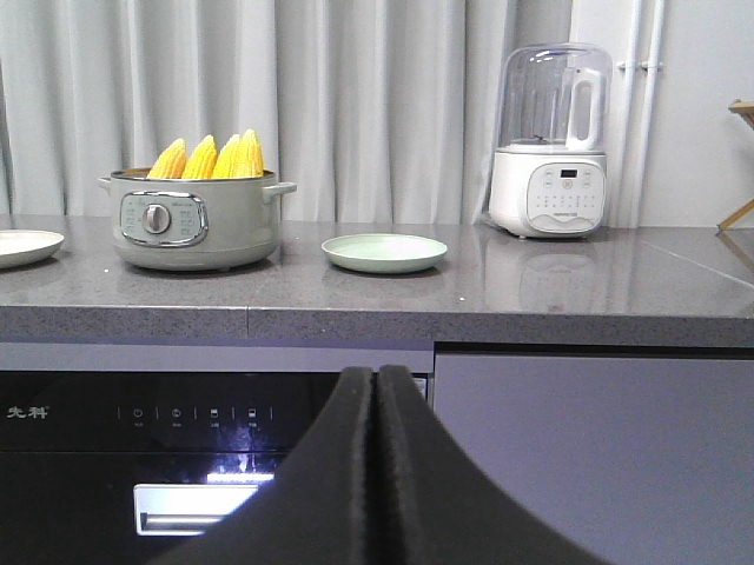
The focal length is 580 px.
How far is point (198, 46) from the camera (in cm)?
120.8
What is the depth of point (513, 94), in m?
1.234
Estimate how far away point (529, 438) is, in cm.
75.7
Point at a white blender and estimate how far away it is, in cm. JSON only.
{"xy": [553, 146], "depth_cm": 112.8}
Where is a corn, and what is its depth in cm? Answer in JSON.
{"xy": [213, 157], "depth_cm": 97.0}
